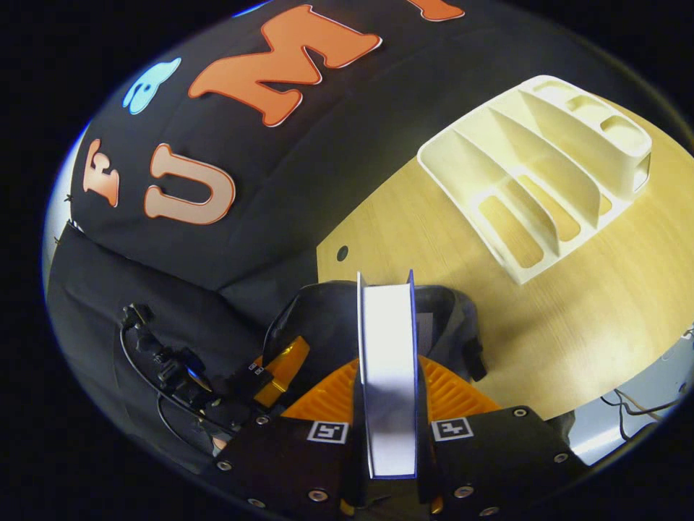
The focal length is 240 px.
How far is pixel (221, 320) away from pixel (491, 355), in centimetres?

94.3 centimetres

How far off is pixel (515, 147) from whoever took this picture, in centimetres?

29.5 centimetres

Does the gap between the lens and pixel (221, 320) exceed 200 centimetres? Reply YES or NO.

NO

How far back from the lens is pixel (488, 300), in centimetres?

34.0 centimetres

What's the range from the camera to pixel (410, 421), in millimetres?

100 millimetres

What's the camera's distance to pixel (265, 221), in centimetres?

73.3 centimetres

